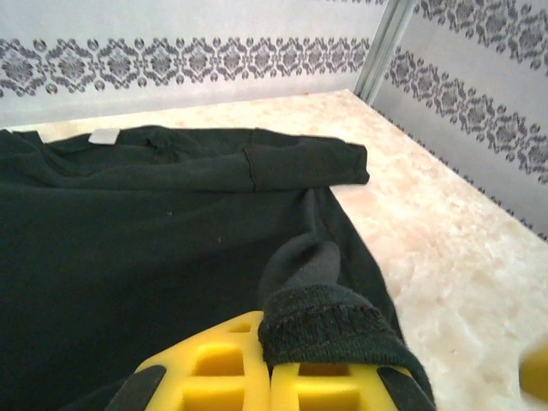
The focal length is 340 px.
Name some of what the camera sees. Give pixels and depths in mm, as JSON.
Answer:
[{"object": "shirt", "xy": [172, 232], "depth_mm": 362}]

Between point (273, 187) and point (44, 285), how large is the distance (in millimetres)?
264

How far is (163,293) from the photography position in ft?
1.023

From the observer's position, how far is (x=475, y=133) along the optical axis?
597 mm

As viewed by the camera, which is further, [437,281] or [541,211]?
[541,211]

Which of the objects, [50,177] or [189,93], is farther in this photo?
[189,93]

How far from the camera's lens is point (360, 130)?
0.616m

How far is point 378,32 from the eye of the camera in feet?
2.217

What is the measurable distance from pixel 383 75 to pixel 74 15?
58.1cm

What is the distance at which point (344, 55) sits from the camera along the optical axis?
67.8 centimetres

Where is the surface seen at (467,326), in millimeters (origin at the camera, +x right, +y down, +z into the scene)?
(213, 126, 355)

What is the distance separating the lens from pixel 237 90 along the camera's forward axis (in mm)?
600

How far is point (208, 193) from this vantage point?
1.329 feet

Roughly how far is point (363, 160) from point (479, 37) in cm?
30.0

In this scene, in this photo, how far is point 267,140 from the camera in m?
0.506

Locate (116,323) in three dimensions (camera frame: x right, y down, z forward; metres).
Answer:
(-0.128, 0.097, 0.283)

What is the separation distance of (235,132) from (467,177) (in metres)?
0.444

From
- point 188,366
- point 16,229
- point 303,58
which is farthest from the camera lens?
point 303,58
